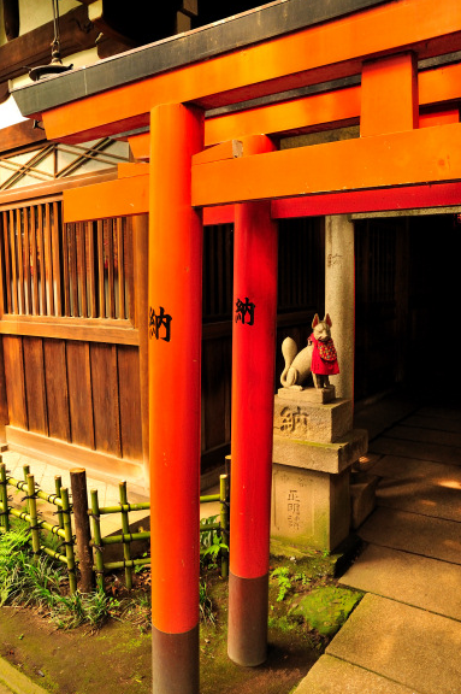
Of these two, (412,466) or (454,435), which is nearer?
(412,466)

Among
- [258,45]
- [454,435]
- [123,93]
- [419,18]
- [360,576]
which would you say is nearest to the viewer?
[419,18]

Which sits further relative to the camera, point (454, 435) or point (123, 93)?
point (454, 435)

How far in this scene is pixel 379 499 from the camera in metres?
5.90

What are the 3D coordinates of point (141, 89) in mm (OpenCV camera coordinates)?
(-462, -1332, 2632)

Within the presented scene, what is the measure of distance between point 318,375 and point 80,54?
4.45 metres

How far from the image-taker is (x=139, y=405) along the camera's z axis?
5751 millimetres

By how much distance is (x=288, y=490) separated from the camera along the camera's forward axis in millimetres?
4880

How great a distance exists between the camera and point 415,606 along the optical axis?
401 cm

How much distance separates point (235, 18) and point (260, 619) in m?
3.52

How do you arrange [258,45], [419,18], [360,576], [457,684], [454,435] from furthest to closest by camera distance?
[454,435] > [360,576] > [457,684] > [258,45] > [419,18]

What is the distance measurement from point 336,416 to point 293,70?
3.22 metres

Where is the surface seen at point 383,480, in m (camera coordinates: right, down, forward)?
(1.93, 1.68, 6.42)

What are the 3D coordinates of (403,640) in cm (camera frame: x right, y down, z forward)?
(123, 208, 361)

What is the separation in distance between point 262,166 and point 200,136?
528mm

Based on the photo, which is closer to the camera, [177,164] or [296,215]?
[177,164]

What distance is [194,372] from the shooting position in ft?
8.90

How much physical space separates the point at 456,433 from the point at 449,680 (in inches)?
216

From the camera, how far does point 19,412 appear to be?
741cm

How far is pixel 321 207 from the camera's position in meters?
3.45

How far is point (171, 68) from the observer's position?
2460mm

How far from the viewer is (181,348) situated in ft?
8.76

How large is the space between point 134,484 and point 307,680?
2985mm
